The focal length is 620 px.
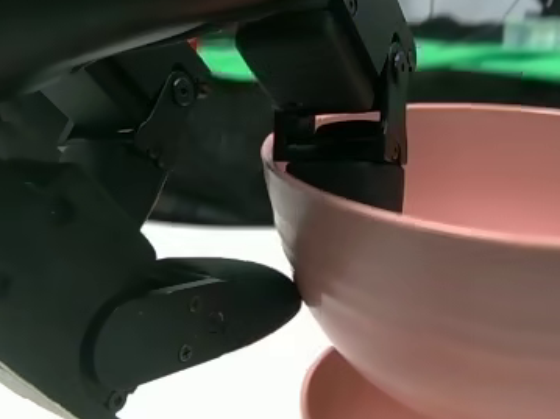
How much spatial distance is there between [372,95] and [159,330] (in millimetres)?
63

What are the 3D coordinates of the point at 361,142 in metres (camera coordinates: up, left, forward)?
(0.015, -0.018, 0.132)

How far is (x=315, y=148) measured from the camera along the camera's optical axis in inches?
5.28

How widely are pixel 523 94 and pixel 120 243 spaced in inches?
30.86

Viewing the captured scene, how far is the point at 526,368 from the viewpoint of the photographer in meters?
0.105

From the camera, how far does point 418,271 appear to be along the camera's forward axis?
105 millimetres

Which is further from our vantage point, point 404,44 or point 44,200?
point 404,44

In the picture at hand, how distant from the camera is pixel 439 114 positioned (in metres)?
0.186

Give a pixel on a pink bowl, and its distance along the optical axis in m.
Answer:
[556, 271], 0.094 m

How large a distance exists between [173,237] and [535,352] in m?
0.412

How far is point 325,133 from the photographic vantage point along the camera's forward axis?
0.135 meters

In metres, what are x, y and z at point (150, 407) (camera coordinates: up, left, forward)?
(-0.086, 0.056, 0.286)

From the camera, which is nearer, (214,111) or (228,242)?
(228,242)

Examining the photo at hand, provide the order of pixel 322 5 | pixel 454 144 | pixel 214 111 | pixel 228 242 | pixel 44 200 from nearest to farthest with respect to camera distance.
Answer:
pixel 44 200 → pixel 322 5 → pixel 454 144 → pixel 228 242 → pixel 214 111

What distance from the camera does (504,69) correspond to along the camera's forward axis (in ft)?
2.567

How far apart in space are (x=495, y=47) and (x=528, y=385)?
887mm

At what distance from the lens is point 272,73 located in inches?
4.93

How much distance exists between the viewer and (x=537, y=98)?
0.786m
